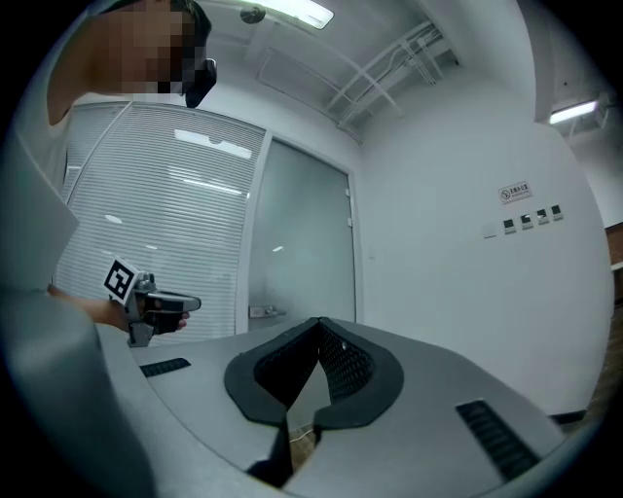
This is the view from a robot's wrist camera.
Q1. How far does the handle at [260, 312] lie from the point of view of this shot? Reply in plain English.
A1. 788 mm.

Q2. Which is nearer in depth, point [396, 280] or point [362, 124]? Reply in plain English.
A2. Closer: point [396, 280]

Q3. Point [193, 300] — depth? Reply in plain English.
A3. It's roughly 235 mm from the lens.

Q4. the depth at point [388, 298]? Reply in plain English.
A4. It's about 1186 mm away.

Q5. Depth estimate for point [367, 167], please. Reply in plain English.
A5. I'd say 1661 mm.

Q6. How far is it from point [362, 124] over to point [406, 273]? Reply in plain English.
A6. Close to 2266 mm.

